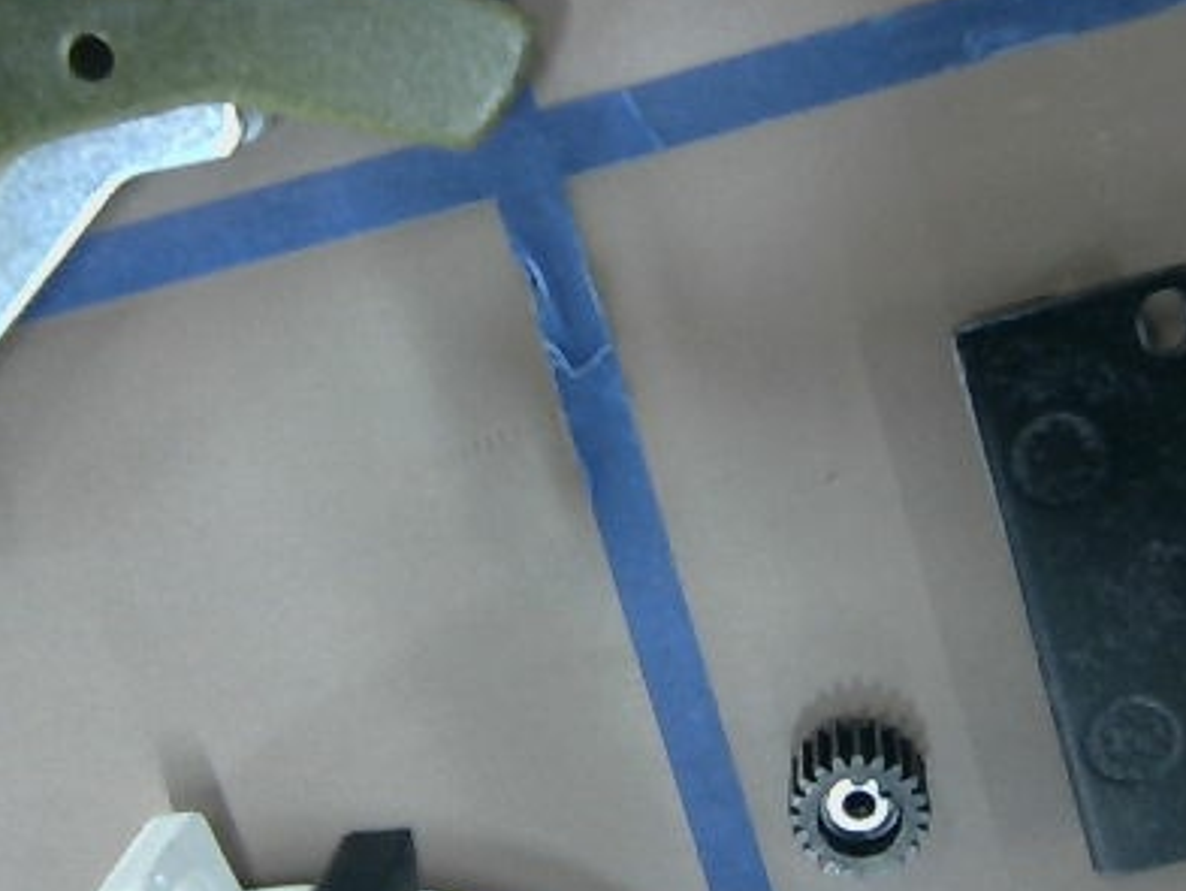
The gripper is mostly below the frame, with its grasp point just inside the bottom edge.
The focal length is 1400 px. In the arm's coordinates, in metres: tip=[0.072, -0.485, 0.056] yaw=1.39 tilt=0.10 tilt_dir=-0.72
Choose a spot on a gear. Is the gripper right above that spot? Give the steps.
Gear: pixel (861, 804)
Going straight down, the gripper lands at: (828, 642)
Gap right in the picture: about 0.004 m
Gap up in the picture: about -0.025 m
Picture right, in the arm's axes = (cos(yaw), sin(yaw)) = (cos(1.39), sin(1.39)) = (0.180, 0.984)
Picture up, in the arm's axes = (-sin(yaw), cos(yaw)) = (-0.984, 0.180)
Move = gap right * picture right + gap up * picture up = 0.004 * (0.180, 0.984) + (-0.025) * (-0.984, 0.180) = (0.025, -0.001) m
New position = tip + move = (0.072, -0.485) + (0.025, -0.001) = (0.097, -0.486) m
Distance to move = sqrt(0.025^2 + (-0.001)^2) = 0.025 m
Lined up (within 0.02 m)? 0.025 >= 0.02, so no
